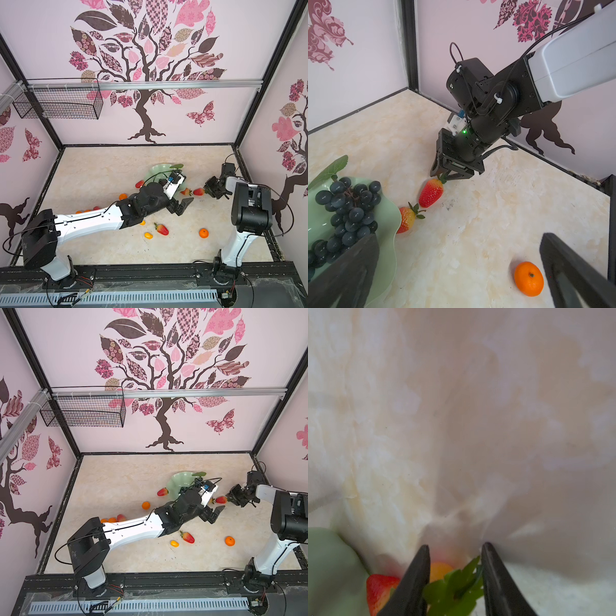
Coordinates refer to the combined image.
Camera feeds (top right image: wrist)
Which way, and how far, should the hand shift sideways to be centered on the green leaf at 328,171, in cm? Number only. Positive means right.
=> -19.6
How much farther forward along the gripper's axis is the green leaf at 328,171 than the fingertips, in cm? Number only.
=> 16.3
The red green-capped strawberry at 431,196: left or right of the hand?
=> left
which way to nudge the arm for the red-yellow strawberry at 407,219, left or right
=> left
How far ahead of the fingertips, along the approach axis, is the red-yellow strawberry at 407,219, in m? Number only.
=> 0.156
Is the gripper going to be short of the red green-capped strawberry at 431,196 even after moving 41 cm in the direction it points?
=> No.
